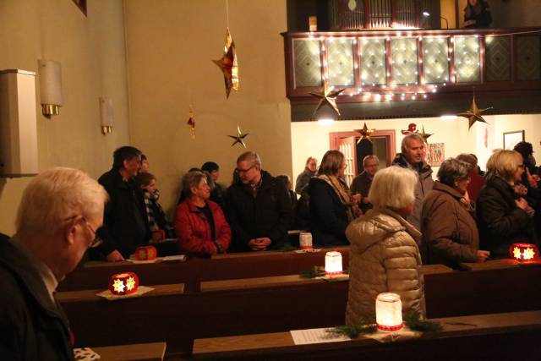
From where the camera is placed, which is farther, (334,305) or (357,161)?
(357,161)

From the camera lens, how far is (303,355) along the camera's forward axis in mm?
2811

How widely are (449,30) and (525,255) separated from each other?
730cm

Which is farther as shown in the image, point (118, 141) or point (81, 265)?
point (118, 141)

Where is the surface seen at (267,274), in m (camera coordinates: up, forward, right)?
(-0.90, 5.30, -0.03)

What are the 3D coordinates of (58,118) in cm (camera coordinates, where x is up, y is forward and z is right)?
(60, 536, -206)

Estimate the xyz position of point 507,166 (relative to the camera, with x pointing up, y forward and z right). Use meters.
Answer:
(0.12, 4.69, 2.02)

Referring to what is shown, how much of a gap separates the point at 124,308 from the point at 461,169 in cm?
284

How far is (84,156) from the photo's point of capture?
632cm

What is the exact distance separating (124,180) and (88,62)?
2108mm

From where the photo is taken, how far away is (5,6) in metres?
4.07

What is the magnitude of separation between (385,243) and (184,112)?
7581mm

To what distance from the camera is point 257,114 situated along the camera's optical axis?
1023 centimetres

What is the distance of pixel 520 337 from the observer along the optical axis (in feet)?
9.78

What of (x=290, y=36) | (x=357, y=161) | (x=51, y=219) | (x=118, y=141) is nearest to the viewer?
(x=51, y=219)

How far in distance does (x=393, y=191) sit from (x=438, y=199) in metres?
1.40

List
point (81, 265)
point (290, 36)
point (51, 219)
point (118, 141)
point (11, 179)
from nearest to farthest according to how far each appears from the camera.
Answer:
point (51, 219) → point (11, 179) → point (81, 265) → point (118, 141) → point (290, 36)

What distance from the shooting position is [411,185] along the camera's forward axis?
3.16 m

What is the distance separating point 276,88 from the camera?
10.2 m

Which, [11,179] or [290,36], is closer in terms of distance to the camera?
[11,179]

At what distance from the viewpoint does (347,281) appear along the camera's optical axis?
4.30 m

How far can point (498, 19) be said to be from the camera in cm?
1277

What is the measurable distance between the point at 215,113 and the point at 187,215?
500 centimetres
